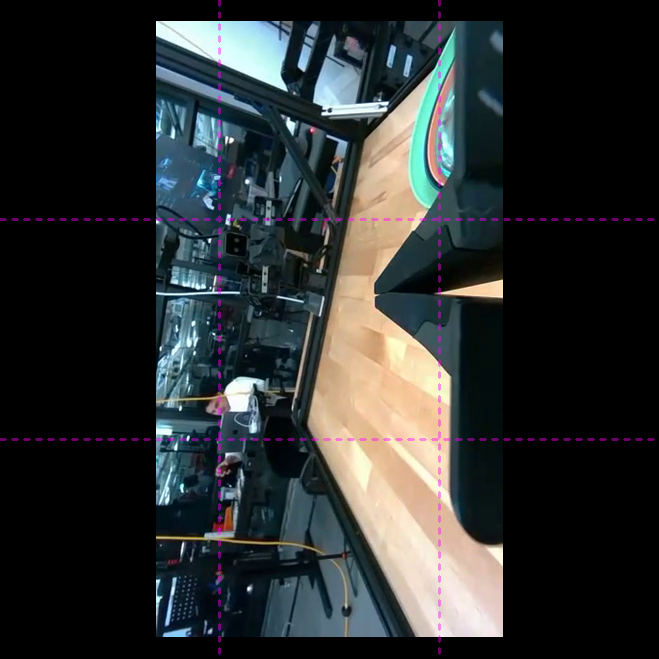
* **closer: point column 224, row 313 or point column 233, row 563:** Point column 233, row 563
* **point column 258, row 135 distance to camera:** 3.3 meters
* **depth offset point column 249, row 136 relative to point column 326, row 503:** 0.6 meters
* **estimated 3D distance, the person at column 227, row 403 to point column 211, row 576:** 1.1 meters
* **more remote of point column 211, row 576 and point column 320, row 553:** Point column 320, row 553
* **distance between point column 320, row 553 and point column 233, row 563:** 0.8 meters
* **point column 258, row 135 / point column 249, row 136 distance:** 0.1 meters
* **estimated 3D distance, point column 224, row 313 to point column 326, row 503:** 2.1 meters
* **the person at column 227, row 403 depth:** 2.4 meters
